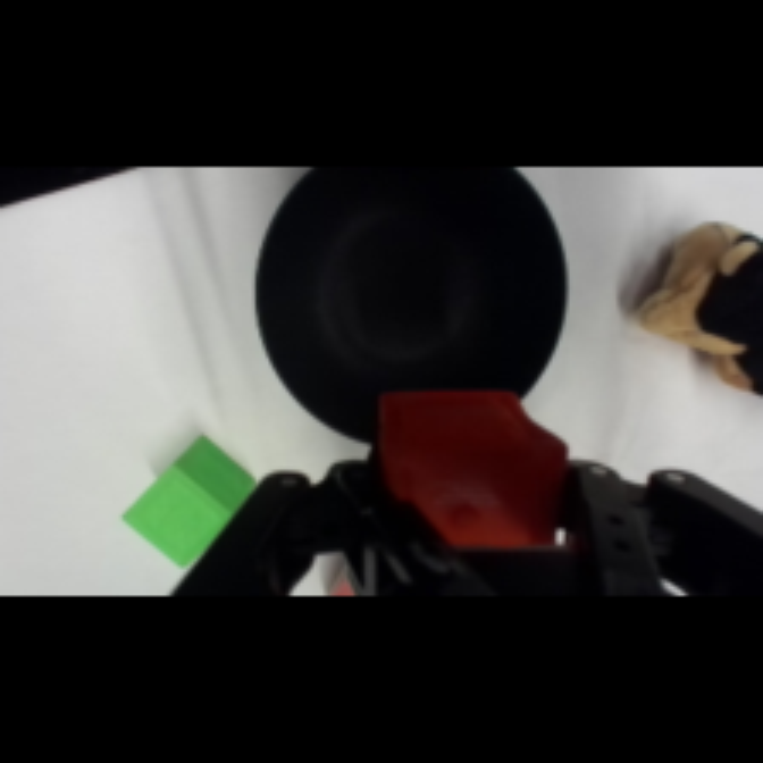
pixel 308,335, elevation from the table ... 23 millimetres
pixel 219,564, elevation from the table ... 225 millimetres
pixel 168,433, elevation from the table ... 0 millimetres
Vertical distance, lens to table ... 297 millimetres
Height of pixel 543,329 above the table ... 54 millimetres
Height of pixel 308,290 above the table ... 15 millimetres
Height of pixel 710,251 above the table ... 60 millimetres
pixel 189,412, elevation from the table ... 0 millimetres
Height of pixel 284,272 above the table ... 38 millimetres
